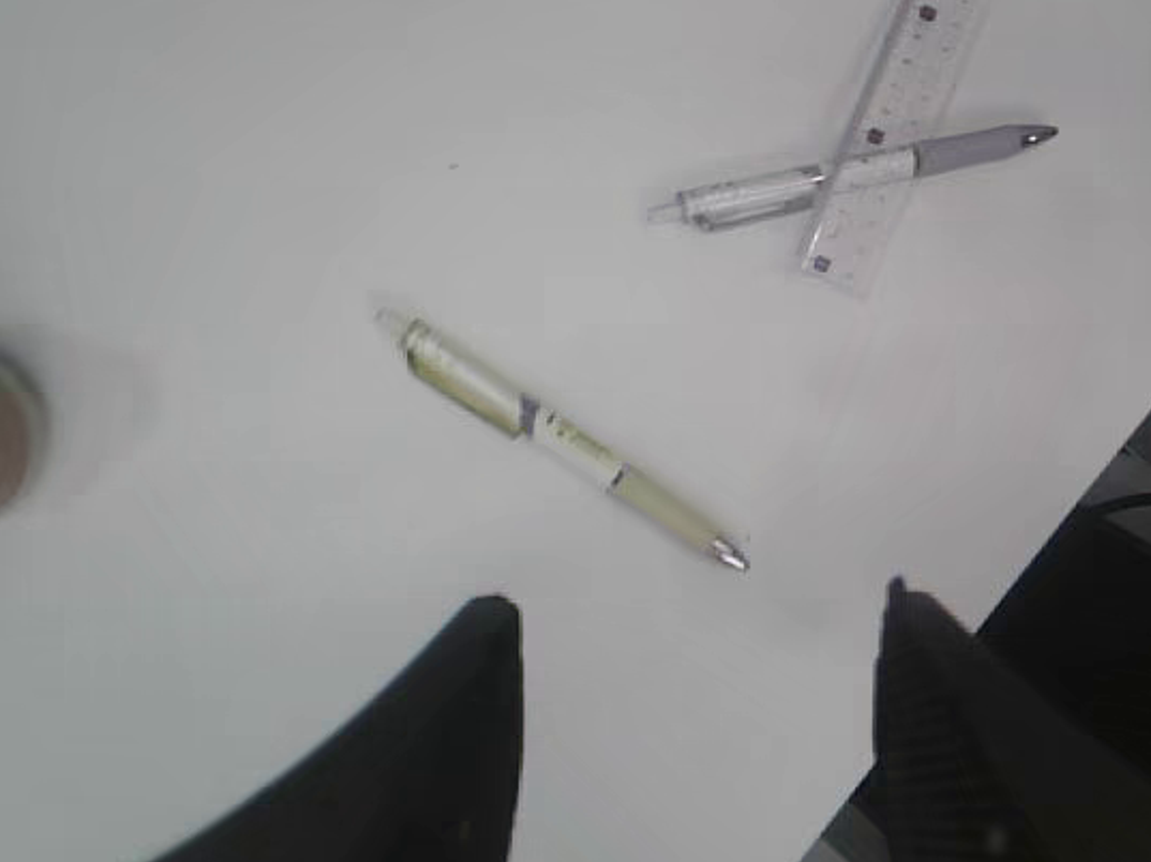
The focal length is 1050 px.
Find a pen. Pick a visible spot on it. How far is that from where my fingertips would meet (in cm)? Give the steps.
Where the fingertips would meet: at (702, 669), depth ≈ 12.0 cm
Pen: at (436, 357), depth ≈ 34.5 cm
Ahead = object depth − fingertip depth = 34.5 − 12.0 = 22.5 cm
Right of the fingertips ≈ -8.3 cm
Down from the fingertips ≈ -4.3 cm
Total distance = √(ahead² + right² + down²) = √(22.5² + (-8.3)² + (-4.3)²) = 24.4 cm
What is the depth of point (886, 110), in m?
0.376
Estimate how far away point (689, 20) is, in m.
0.370
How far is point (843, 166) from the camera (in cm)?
37.2
